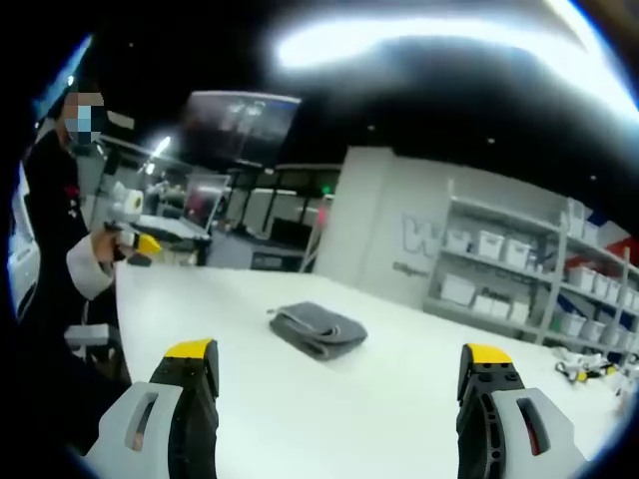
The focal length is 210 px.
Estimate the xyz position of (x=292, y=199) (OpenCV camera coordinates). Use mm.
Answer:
(-844, -1015, 4365)

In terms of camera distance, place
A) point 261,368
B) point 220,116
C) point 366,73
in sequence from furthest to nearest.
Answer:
point 366,73
point 220,116
point 261,368

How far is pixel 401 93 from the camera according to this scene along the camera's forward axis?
200.9cm

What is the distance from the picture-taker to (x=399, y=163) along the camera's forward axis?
2.98 metres

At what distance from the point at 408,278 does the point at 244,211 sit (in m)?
4.12

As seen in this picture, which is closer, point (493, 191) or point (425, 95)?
point (425, 95)

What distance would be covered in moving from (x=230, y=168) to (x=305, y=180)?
3.65 metres

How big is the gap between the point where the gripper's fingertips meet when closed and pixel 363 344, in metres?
0.46

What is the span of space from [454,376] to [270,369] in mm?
440

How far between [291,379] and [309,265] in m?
2.99

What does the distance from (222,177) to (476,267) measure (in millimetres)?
2820

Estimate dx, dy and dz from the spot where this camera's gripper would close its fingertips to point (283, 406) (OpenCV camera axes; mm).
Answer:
(-81, 173, 106)

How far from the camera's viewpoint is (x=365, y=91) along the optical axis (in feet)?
7.08

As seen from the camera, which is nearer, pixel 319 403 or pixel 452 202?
pixel 319 403

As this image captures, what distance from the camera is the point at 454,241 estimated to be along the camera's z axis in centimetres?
206.6

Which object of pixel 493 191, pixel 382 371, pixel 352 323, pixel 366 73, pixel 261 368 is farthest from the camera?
pixel 493 191

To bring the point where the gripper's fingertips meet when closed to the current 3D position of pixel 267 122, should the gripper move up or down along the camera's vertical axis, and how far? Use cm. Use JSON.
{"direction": "up", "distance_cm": 56.6}

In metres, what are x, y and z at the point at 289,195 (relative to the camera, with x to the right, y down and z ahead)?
(-0.922, -1.116, 4.407)

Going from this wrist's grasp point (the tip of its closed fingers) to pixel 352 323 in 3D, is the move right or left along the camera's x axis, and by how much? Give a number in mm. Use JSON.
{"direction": "right", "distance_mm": 42}

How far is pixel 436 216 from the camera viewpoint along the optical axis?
266.2 cm

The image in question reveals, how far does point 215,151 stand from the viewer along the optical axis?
2.382 feet

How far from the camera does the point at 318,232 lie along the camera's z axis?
10.959ft

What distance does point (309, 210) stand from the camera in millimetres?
4133

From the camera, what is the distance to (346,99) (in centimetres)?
239.6

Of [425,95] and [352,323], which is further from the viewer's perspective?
[425,95]

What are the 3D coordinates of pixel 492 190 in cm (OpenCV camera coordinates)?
(233.8, -82.6, 234.6)

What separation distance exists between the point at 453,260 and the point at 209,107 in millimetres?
2868
